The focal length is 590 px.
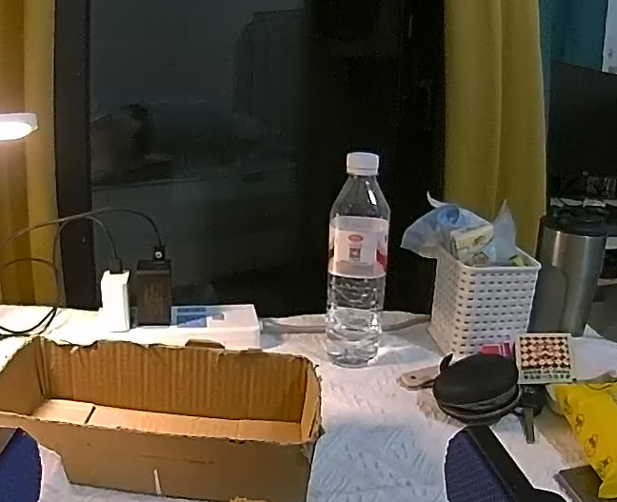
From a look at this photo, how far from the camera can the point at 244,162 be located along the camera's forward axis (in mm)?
1147

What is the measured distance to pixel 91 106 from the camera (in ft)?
3.07

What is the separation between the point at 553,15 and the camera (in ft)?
4.81

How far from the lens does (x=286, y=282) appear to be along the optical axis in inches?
49.75

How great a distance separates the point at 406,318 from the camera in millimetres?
736

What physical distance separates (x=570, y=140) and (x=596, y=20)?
38.7 cm

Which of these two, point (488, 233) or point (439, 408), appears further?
point (488, 233)

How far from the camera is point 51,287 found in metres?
0.82

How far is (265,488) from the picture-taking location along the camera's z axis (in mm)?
398

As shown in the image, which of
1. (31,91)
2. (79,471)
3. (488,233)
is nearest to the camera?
(79,471)

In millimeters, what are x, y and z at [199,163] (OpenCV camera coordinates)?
(-205, -167, 1091)

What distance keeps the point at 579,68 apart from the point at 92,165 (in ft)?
4.40

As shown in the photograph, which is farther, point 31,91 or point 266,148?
point 266,148

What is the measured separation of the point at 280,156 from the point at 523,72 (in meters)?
0.54

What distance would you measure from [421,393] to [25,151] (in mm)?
593

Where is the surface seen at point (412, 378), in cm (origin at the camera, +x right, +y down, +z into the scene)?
(11.0, 13.1, 59.4)

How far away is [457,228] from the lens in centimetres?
64.0

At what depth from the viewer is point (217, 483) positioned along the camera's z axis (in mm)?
397

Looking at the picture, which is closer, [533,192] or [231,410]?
[231,410]

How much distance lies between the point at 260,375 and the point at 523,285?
12.27 inches

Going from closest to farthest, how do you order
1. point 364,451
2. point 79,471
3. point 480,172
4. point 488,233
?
point 79,471 → point 364,451 → point 488,233 → point 480,172

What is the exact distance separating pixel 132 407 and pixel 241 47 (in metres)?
0.79

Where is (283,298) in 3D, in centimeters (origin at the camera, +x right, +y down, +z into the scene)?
(-5.4, 10.2, 126.6)
